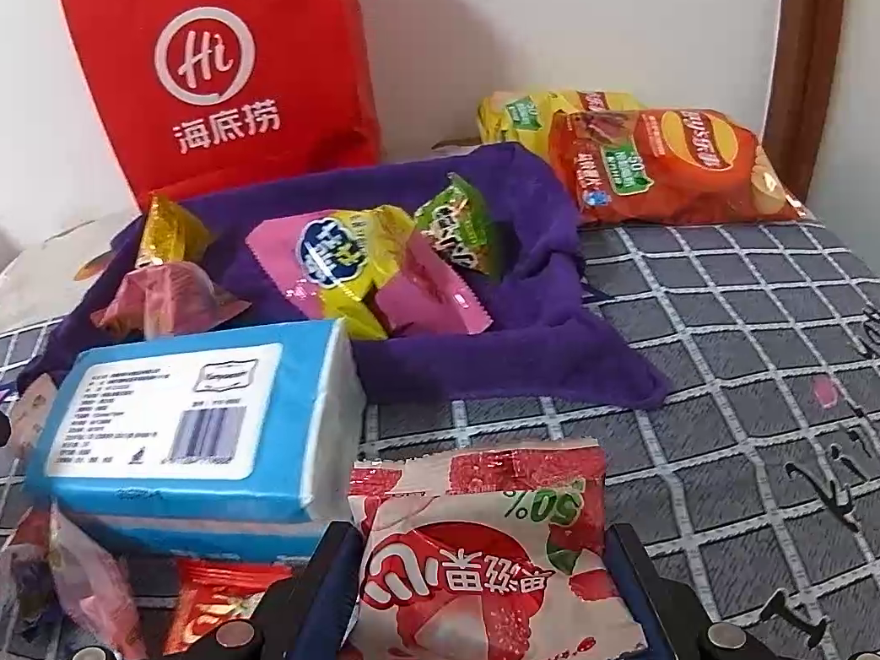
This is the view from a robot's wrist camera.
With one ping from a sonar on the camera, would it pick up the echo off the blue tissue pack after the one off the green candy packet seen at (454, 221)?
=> no
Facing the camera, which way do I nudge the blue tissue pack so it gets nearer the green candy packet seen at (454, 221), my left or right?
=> left
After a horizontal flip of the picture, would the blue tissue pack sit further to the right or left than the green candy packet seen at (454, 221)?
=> right
